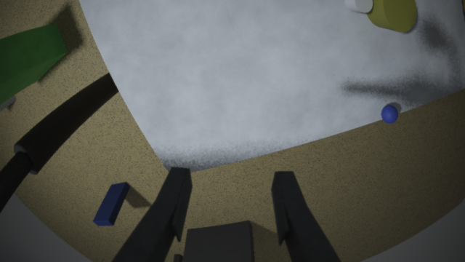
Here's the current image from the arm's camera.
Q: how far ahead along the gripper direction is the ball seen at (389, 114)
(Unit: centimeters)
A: Roughly 12.7 cm
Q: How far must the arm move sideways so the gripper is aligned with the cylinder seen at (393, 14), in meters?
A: Right: 0.167 m
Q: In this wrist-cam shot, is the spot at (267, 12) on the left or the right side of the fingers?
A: Right
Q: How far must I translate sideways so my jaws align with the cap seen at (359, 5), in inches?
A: Right: 5.0 in
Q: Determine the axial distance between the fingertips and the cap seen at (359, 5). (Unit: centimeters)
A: Roughly 12.3 cm
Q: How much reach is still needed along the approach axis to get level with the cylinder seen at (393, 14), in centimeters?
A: Roughly 11.0 cm
